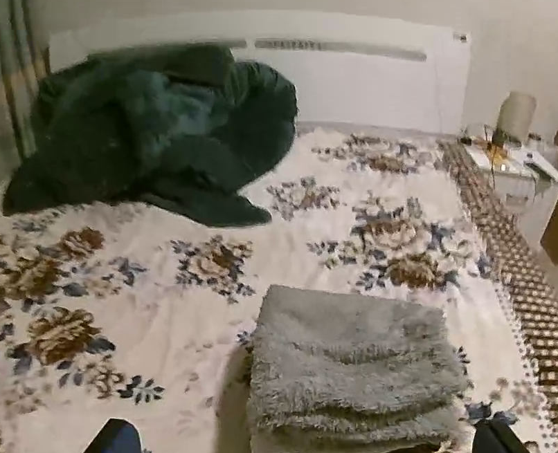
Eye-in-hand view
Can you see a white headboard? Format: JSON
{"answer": true}
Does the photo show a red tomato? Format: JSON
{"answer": false}
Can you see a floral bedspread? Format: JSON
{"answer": true}
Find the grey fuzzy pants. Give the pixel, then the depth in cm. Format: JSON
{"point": [353, 377], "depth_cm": 51.0}
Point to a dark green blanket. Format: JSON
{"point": [156, 135]}
